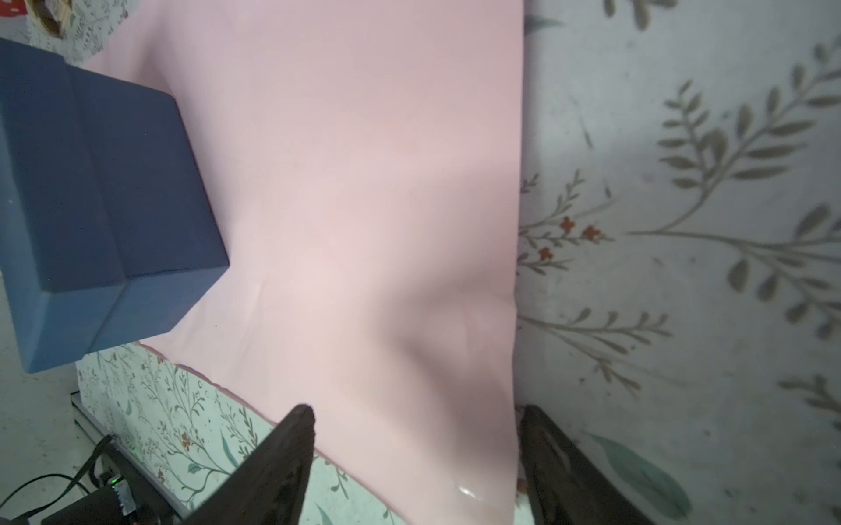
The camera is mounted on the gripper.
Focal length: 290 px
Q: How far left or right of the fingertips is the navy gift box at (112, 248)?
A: left 0.144 m
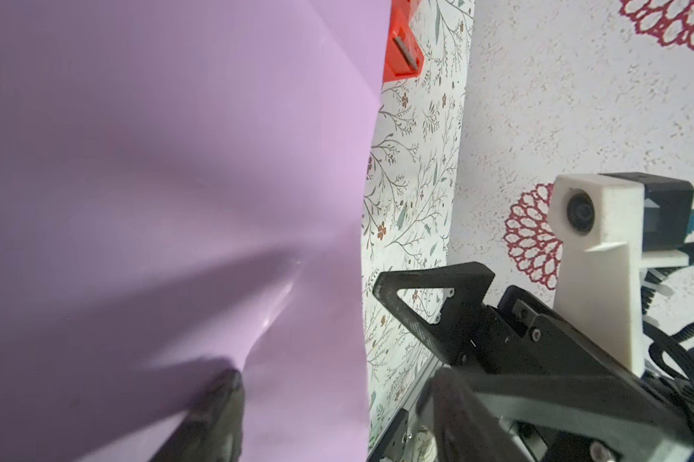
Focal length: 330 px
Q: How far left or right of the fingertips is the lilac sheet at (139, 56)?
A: left 0.032 m
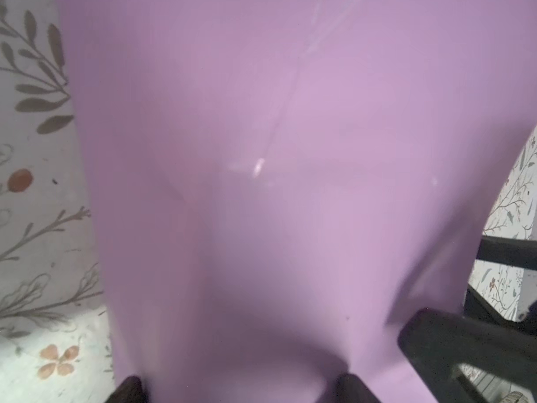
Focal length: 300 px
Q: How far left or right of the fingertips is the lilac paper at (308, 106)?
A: right 0.012 m
